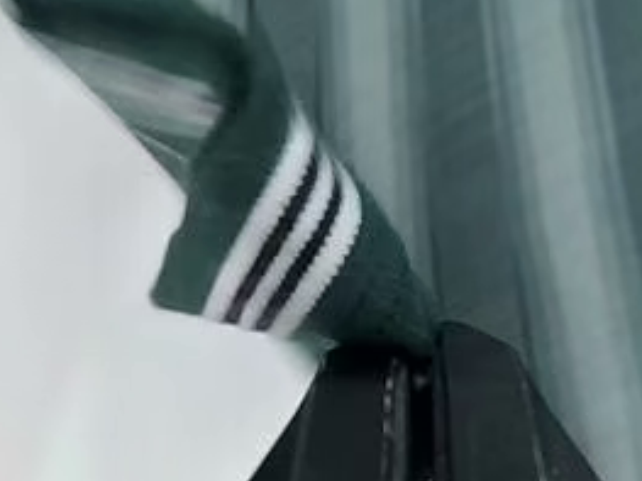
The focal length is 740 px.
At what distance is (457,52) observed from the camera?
0.182 metres

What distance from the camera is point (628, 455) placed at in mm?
132

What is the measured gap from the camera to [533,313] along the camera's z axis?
0.148 m

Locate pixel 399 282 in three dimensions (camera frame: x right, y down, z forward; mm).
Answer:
(9, 5, 83)

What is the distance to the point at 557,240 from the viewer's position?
15.3 centimetres

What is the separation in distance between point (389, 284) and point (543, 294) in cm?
7.9

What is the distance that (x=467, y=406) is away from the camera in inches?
2.70

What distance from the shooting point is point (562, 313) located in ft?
0.481

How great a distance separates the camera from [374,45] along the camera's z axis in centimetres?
18.8

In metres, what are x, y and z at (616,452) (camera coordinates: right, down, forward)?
(0.056, 0.040, 0.133)

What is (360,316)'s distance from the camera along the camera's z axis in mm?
78

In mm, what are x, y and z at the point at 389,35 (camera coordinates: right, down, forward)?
(17, -50, 189)

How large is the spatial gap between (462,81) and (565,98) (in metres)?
0.024

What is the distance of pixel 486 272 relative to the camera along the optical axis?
0.153 metres
